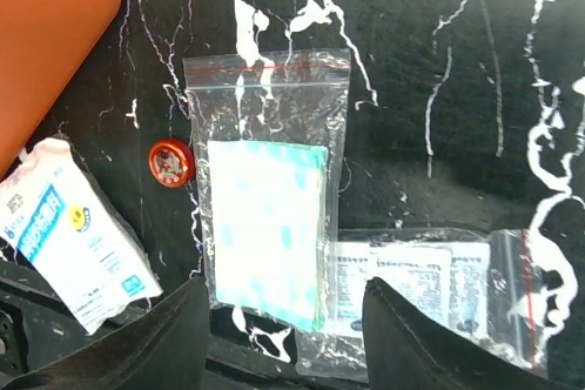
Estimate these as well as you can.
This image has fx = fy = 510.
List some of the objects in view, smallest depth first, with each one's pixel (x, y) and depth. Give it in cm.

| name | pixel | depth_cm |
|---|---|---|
| clear plastic zip bag | [482, 288] | 23.2 |
| white paper packet | [445, 281] | 23.4 |
| clear plastic zip bag | [269, 134] | 24.6 |
| red button | [170, 161] | 26.9 |

